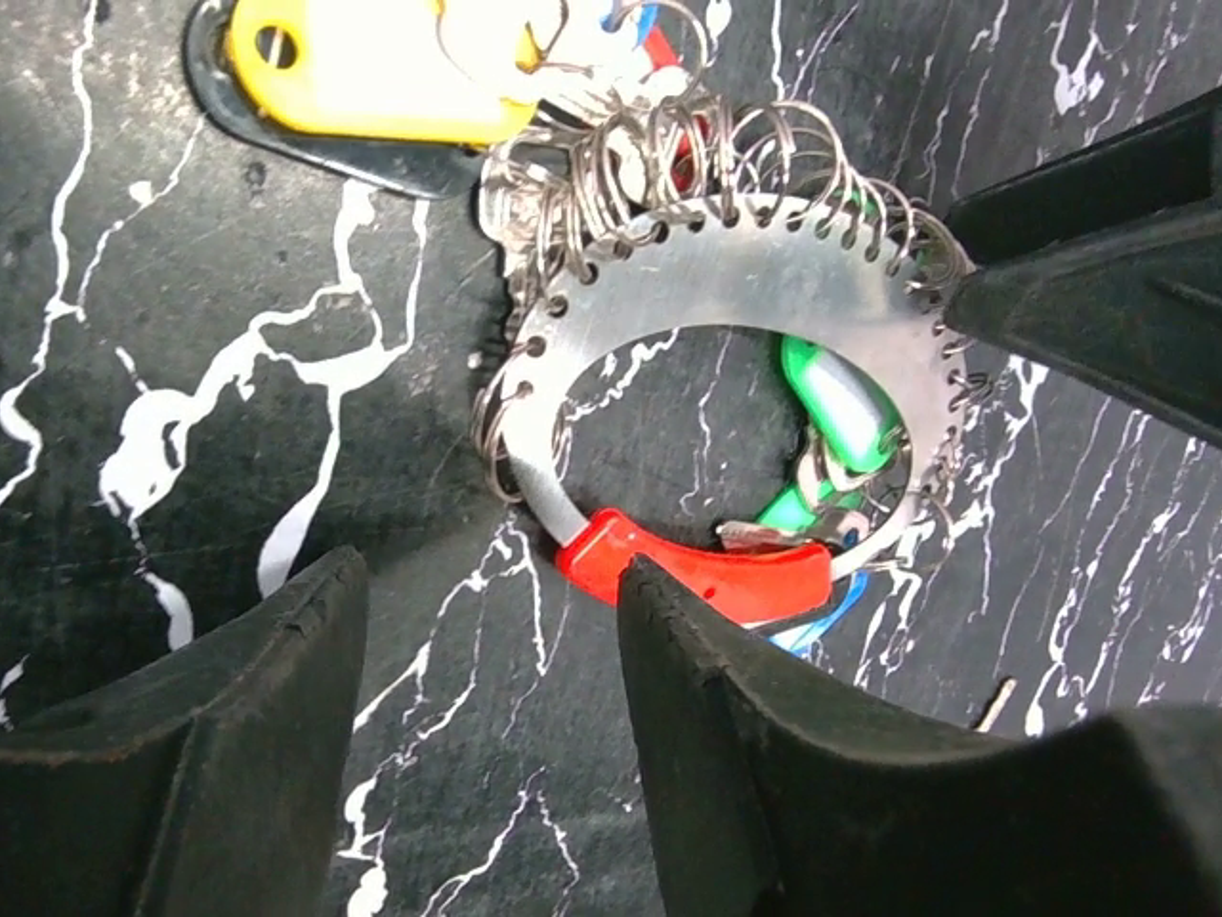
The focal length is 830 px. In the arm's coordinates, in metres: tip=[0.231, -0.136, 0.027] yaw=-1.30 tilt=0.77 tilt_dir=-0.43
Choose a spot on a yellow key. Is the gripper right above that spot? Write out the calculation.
Yellow key: at (344, 67)
Going straight down, the gripper lands at: (451, 539)
Offset right in the image ≈ -0.021 m
Offset up in the image ≈ 0.081 m
Image right, in the arm's axes = (cos(yaw), sin(yaw)) = (cos(-1.30), sin(-1.30)) = (0.267, -0.964)
Image up, in the arm's axes = (-sin(yaw), cos(yaw)) = (0.964, 0.267)
Move = offset right * image right + offset up * image up = -0.021 * (0.267, -0.964) + 0.081 * (0.964, 0.267) = (0.072, 0.042) m
New position = tip + move = (0.231, -0.136) + (0.072, 0.042) = (0.303, -0.094) m
Distance to move = sqrt(0.072^2 + 0.042^2) = 0.083 m
Lined up (within 0.02 m)? 0.083 >= 0.02, so no
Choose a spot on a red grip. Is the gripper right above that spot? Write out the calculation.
Red grip: at (760, 587)
Going straight down, the gripper lands at: (451, 539)
Offset right in the image ≈ 0.074 m
Offset up in the image ≈ -0.024 m
Image right, in the arm's axes = (cos(yaw), sin(yaw)) = (cos(-1.30), sin(-1.30)) = (0.267, -0.964)
Image up, in the arm's axes = (-sin(yaw), cos(yaw)) = (0.964, 0.267)
Move = offset right * image right + offset up * image up = 0.074 * (0.267, -0.964) + (-0.024) * (0.964, 0.267) = (-0.003, -0.078) m
New position = tip + move = (0.231, -0.136) + (-0.003, -0.078) = (0.228, -0.214) m
Distance to move = sqrt((-0.003)^2 + (-0.078)^2) = 0.078 m
Lined up (within 0.02 m)? 0.078 >= 0.02, so no
